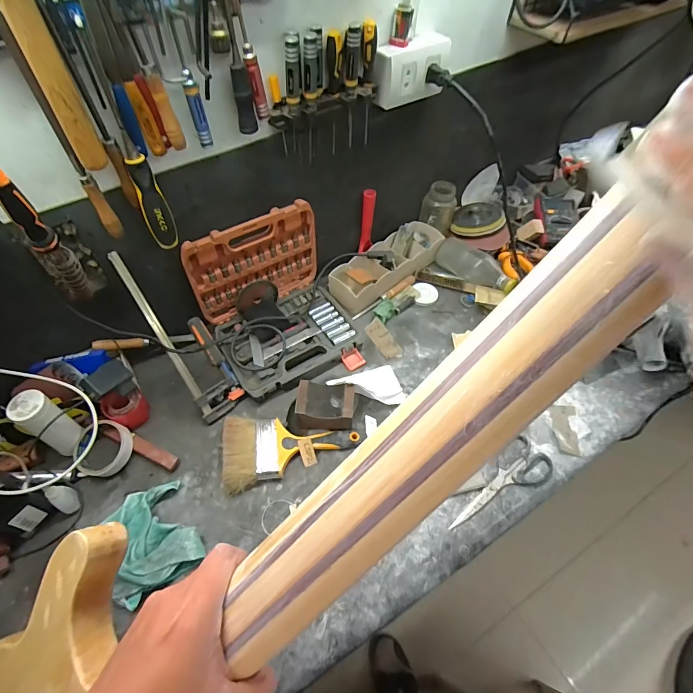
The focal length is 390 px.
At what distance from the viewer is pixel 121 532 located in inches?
12.21

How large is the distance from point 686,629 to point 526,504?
95.1 cm

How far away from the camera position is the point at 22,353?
539 mm

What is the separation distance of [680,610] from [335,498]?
1477 millimetres

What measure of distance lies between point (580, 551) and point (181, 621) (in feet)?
4.390

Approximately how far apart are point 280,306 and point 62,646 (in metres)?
0.610

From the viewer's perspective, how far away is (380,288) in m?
0.802

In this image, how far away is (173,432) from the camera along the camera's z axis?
2.104 ft

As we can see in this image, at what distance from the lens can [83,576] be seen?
28.5 centimetres

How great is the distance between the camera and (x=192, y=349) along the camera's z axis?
65.8cm

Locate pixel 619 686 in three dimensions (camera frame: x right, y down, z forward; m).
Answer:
(0.708, 0.893, 1.080)

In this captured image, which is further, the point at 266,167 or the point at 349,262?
the point at 349,262

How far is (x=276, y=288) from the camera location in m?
0.766

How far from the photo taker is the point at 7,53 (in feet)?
1.156

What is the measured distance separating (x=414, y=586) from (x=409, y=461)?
1.485ft

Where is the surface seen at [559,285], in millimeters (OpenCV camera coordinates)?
(84, -24, 163)

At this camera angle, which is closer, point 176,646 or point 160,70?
point 176,646

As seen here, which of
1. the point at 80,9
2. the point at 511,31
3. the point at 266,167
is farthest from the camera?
the point at 511,31

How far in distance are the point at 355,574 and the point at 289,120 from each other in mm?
574

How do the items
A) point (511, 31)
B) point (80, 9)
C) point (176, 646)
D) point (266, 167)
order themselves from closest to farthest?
point (176, 646)
point (80, 9)
point (266, 167)
point (511, 31)

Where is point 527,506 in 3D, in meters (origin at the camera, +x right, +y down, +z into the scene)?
(0.270, 0.243, 0.613)

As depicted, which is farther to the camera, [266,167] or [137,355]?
[137,355]

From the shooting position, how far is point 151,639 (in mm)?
210
